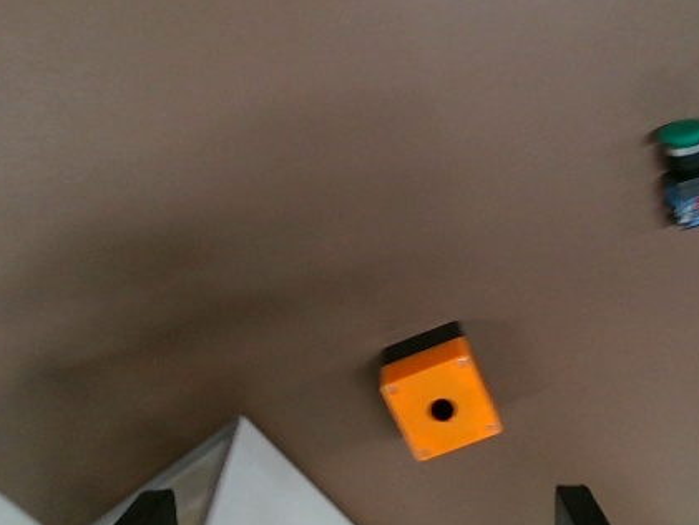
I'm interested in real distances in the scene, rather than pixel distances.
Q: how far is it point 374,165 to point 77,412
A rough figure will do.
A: 35cm.
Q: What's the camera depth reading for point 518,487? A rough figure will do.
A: 60cm.
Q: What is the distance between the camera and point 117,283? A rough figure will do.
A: 55cm.
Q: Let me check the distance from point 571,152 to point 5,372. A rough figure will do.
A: 52cm.
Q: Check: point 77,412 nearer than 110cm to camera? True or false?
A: True.
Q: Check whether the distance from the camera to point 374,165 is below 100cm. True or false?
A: True.
